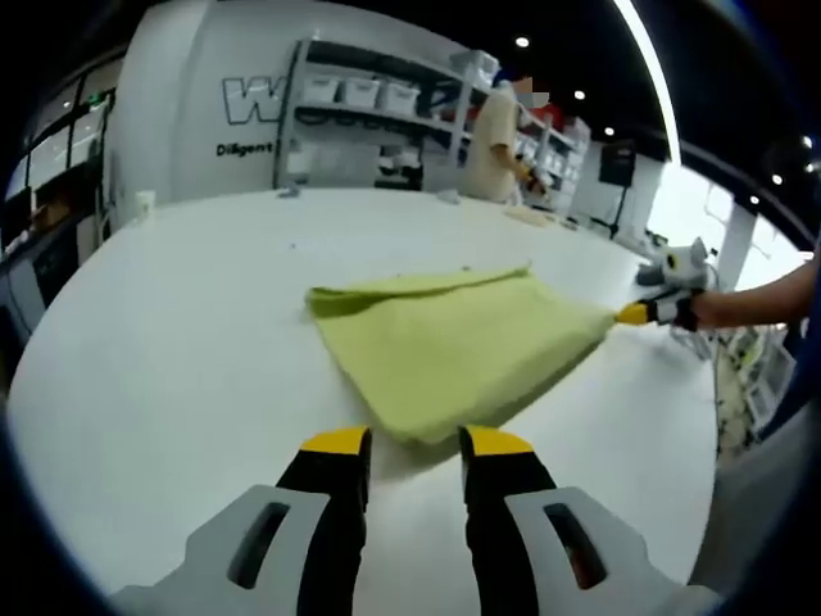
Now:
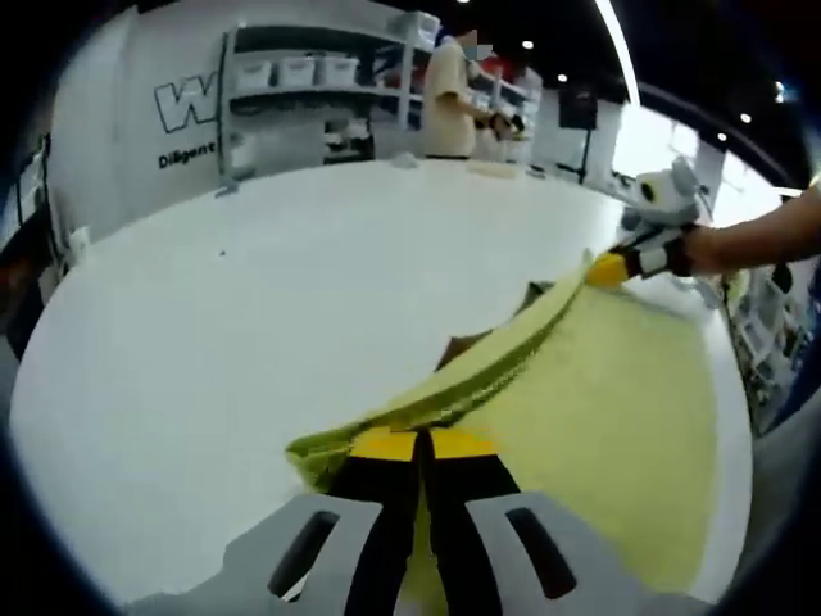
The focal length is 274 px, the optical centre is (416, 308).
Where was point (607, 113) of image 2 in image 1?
[647, 171]
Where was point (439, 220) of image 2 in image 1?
[469, 253]
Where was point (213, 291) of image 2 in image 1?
[285, 270]
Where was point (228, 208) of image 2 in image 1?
[288, 210]
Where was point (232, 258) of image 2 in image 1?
[300, 250]
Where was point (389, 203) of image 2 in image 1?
[430, 233]
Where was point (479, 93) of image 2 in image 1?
[528, 138]
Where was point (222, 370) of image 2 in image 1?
[294, 319]
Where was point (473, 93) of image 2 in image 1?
[523, 138]
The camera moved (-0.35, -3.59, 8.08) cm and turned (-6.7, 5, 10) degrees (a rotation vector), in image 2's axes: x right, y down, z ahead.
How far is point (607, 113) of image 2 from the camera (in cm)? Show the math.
Same point in image 1: (647, 171)
Lens distortion: too large to triangulate
Depth by eye: about 298.3 cm
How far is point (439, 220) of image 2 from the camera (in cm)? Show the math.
Same point in image 1: (469, 253)
Lens distortion: small
Without the rotation = (469, 253) rotated by (6.7, -5, -10) degrees = (433, 213)
Shift in y = 213 - 220 = -7 px, too small to triangulate
Depth by eye: about 39.6 cm
